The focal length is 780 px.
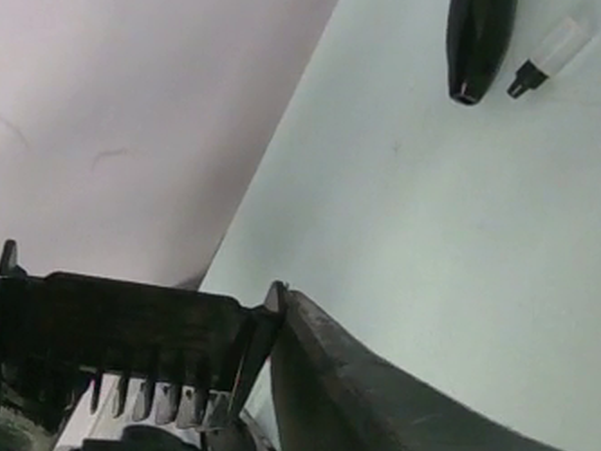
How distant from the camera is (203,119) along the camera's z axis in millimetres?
775

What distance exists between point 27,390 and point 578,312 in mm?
353

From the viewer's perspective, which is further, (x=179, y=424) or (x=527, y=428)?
(x=527, y=428)

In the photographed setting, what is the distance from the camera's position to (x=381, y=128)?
2.000 feet

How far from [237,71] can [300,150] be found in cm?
13.5

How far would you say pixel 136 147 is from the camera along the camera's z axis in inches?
29.63

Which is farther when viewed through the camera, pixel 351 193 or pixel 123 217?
pixel 123 217

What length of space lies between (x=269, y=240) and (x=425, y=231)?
0.180 meters

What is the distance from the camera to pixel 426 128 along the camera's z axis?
0.571 meters

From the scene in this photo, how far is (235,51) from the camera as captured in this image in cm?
76.5

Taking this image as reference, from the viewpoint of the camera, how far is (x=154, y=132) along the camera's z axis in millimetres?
756

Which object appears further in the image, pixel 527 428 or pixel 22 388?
pixel 527 428

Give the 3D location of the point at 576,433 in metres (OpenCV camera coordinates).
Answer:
(0.132, 0.102, 0.415)

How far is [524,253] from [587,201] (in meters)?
0.044

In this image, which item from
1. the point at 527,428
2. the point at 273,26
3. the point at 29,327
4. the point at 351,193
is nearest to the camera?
the point at 29,327

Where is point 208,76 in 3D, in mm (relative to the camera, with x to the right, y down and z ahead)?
(-93, -147, 761)

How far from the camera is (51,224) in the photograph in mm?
742

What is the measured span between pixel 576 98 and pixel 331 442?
41.4 cm

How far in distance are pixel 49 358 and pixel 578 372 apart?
1.142 feet

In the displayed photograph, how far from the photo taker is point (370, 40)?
65.7 cm

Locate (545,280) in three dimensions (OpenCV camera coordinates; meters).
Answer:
(0.130, 0.030, 0.458)

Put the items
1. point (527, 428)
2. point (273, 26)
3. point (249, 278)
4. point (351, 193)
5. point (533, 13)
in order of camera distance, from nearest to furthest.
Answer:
point (527, 428)
point (533, 13)
point (351, 193)
point (249, 278)
point (273, 26)

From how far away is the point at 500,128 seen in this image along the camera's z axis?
51.7cm
